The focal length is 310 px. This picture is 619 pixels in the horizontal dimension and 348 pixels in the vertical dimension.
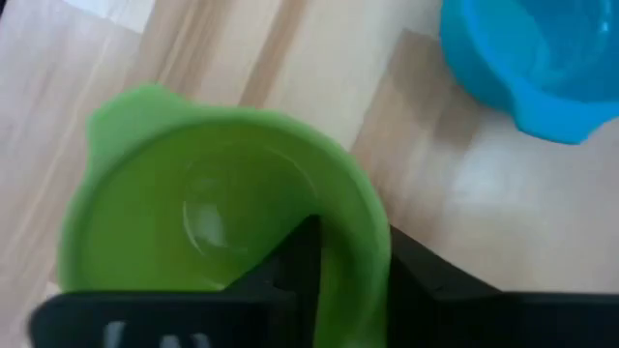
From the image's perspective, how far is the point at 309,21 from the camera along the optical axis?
107 mm

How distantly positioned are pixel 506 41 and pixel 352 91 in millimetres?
52

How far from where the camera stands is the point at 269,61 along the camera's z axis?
0.108m

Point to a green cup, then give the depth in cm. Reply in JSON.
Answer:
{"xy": [214, 202], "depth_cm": 10.5}

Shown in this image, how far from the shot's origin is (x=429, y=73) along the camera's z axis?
0.346ft

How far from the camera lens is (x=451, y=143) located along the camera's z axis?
106mm

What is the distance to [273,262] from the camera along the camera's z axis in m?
0.070

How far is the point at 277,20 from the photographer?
0.352 feet

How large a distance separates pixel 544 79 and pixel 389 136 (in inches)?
2.03

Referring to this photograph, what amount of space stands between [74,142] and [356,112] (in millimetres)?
100

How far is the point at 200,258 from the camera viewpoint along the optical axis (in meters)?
0.106

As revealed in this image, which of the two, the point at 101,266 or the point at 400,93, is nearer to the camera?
the point at 101,266

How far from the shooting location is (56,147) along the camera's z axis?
0.366ft

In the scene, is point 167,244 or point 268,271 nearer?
point 268,271

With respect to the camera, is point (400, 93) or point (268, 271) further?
point (400, 93)

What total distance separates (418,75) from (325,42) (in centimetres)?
3.3

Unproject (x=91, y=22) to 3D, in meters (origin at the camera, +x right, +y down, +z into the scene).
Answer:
(-0.079, -0.055, 0.110)

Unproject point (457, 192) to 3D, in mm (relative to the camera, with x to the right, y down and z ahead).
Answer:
(48, 5, 106)
